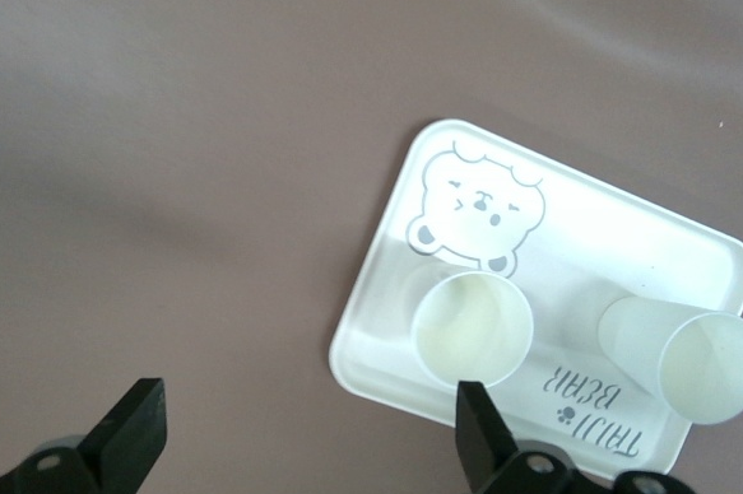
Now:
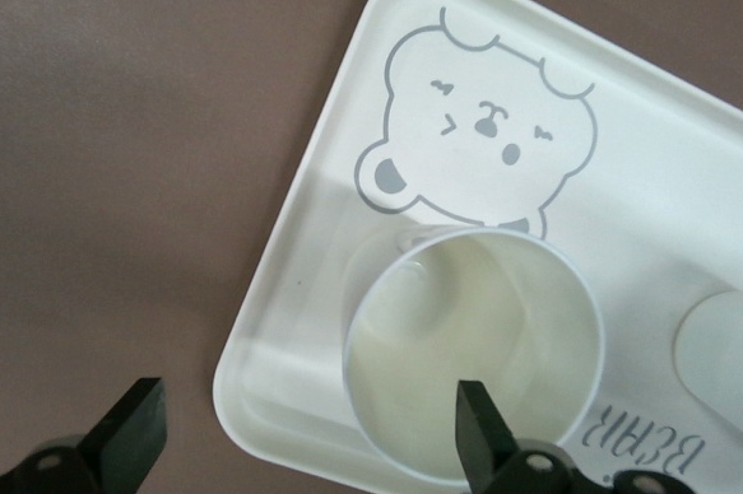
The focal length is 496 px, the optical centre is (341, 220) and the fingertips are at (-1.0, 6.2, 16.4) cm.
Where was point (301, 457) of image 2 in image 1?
[381, 395]
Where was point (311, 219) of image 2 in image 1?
[382, 259]
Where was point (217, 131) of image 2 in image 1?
[328, 212]
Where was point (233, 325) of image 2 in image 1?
[339, 321]
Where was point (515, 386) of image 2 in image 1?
[494, 346]
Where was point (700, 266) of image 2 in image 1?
[612, 281]
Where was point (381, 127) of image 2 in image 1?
[420, 208]
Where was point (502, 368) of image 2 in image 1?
[491, 341]
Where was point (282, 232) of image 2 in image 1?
[366, 269]
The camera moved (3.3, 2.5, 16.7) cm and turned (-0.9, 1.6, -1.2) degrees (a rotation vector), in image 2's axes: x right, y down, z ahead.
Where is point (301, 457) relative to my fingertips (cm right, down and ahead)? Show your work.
Same point in image 1: (381, 395)
Lens distortion: small
Corrected for the turn = (381, 395) rotated by (0.9, -1.6, 1.2) degrees = (363, 387)
Shift in y = 387 - 457 = -70 px
Pixels from centre = 387 - 220 = 167 px
Depth = (focal length * move down - pixels from centre * move ahead) / shift = (496 * 2.5 - 167 * 16.7) / (-70) = (1240 - 2788.9) / (-70) = -1548.9 / (-70) = 22.1 cm
Right of the camera = (x - centre x) * depth / focal length = (301 - 341) * 22.1 / 496 = -1.8 cm
Down from the camera = (y - centre y) * depth / focal length = (457 - 220) * 22.1 / 496 = 10.6 cm
From the fingertips = (right, down, depth) - fingertips = (-1.8, 10.6, 22.1) - (-1.0, 6.2, 16.4) = (-0.8, 4.4, 5.7) cm
Between the fingers? no
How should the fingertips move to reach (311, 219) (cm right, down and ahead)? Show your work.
Same point in image 1: (382, 259)
Lens distortion: small
Corrected for the turn = (382, 259) rotated by (0.9, -1.6, 1.2) degrees = (367, 252)
Shift in x = 367 - 311 = 56 px
Pixels from centre = 367 - 341 = 26 px
Depth = (focal length * move right - pixels from centre * move ahead) / shift = (496 * 3.3 - 26 * 16.7) / 56 = (1636.8 - 434.2) / 56 = 1202.6 / 56 = 21.5 cm
Right of the camera = (x - centre x) * depth / focal length = (311 - 341) * 21.5 / 496 = -1.3 cm
Down from the camera = (y - centre y) * depth / focal length = (219 - 220) * 21.5 / 496 = 0.0 cm
From the fingertips = (right, down, depth) - fingertips = (-1.3, 0.0, 21.5) - (-1.0, 6.2, 16.4) = (-0.3, -6.2, 5.1) cm
Between the fingers? no
